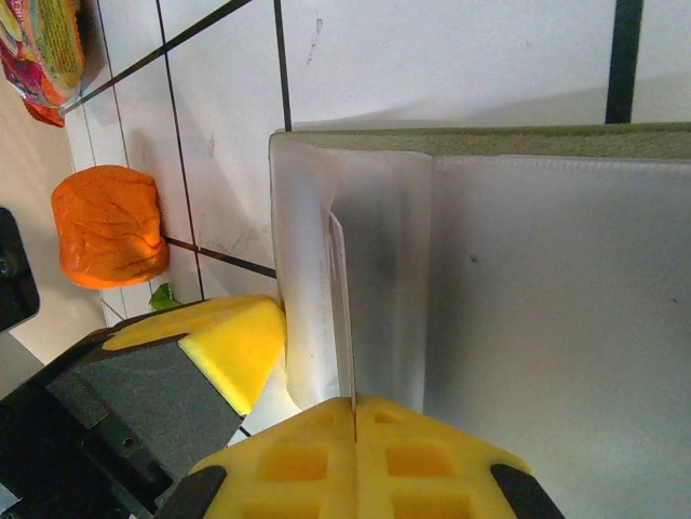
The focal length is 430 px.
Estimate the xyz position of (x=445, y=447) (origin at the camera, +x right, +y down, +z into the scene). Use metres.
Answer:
(0.016, 0.030, 0.069)

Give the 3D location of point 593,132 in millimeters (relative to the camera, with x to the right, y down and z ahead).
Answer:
(44, -23, 74)

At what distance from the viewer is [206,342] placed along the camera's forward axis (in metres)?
0.14

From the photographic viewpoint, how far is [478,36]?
0.09 metres

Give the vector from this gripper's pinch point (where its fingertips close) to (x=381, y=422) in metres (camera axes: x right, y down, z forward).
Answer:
(0.005, -0.005, -0.013)

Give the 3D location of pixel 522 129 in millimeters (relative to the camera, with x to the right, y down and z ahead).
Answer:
(35, -27, 84)

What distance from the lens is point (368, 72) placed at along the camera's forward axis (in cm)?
11.2

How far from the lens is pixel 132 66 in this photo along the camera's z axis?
24.6 centimetres

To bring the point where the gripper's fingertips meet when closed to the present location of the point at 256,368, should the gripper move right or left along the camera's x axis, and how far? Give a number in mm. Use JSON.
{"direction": "left", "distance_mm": 33}

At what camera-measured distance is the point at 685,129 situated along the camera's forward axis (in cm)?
6.5

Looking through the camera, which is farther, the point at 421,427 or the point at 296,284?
the point at 296,284

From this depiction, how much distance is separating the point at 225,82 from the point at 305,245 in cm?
8.0

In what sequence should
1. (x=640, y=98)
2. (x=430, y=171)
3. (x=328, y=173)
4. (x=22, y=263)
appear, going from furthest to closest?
(x=22, y=263) → (x=328, y=173) → (x=430, y=171) → (x=640, y=98)

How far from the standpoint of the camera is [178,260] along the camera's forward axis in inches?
10.04

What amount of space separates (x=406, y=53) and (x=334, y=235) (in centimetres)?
5.0

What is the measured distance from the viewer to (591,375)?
0.08 metres

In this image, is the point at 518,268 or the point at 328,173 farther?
the point at 328,173

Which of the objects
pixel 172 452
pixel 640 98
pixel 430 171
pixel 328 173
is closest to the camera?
pixel 640 98

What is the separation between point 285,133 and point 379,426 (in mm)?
104

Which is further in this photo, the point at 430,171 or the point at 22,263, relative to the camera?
the point at 22,263

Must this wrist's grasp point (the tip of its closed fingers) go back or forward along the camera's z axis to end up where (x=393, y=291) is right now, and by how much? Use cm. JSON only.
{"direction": "forward", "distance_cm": 2.0}

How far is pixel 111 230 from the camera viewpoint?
0.24 metres

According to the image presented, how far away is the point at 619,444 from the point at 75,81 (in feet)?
1.08

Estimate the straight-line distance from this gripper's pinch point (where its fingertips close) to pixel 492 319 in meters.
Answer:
0.04

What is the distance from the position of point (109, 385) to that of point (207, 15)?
14.3 centimetres

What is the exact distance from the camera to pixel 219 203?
19.7 centimetres

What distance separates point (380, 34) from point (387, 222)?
47 mm
